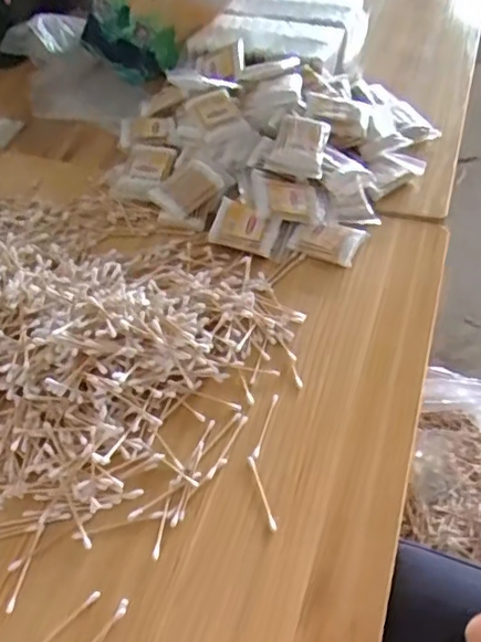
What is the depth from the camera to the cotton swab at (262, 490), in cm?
55.8
